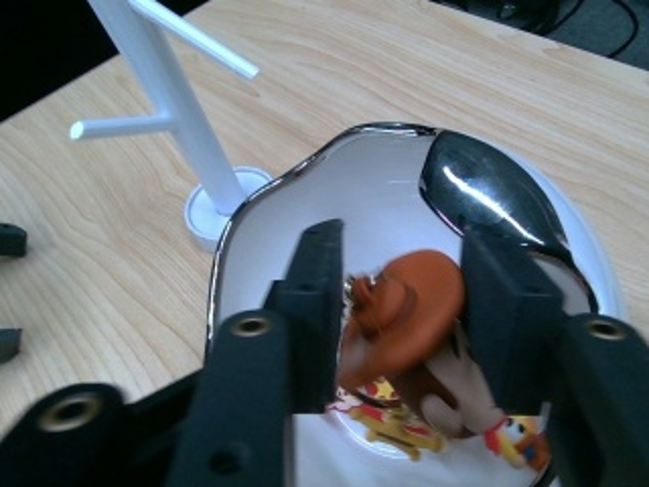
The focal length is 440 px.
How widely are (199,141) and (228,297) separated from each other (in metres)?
0.096

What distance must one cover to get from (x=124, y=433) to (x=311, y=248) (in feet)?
0.154

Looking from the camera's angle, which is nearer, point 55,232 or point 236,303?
point 236,303

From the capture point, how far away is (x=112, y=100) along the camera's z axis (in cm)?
39.4

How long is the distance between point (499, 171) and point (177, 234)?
226 mm

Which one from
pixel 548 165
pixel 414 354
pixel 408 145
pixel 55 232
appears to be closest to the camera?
pixel 414 354

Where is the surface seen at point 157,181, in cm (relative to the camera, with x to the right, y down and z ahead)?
(-11.6, -4.3, 32.0)

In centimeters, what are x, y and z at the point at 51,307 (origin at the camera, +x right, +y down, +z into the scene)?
(-16.1, 3.8, 27.8)

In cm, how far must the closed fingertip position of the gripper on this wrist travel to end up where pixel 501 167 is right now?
3.7

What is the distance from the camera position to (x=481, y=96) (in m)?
0.298

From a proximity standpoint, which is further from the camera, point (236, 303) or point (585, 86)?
point (585, 86)

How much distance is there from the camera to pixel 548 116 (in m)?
0.274

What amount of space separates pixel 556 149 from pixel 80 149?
1.148ft

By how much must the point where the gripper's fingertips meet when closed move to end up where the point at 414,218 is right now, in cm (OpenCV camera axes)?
(1.6, -1.7, 6.2)

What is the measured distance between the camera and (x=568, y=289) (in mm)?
99

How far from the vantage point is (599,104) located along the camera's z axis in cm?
27.0

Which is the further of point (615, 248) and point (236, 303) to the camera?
point (615, 248)

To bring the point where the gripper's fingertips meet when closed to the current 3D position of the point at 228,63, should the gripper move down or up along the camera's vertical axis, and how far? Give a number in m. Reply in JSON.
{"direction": "up", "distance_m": 0.077}

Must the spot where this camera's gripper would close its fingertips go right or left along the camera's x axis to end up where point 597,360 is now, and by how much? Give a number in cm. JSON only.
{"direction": "right", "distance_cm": 1.9}

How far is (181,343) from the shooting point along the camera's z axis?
0.795 feet

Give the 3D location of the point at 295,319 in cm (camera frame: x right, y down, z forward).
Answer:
(-0.5, 1.3, 7.6)

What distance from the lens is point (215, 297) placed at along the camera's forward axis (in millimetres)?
161

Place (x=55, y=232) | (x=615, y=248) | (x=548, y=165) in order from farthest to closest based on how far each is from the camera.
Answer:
1. (x=55, y=232)
2. (x=548, y=165)
3. (x=615, y=248)

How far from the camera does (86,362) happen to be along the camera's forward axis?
9.86 inches

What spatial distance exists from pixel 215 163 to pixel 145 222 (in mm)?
89

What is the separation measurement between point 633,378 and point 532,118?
0.854ft

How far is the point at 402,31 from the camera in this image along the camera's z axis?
0.362 metres
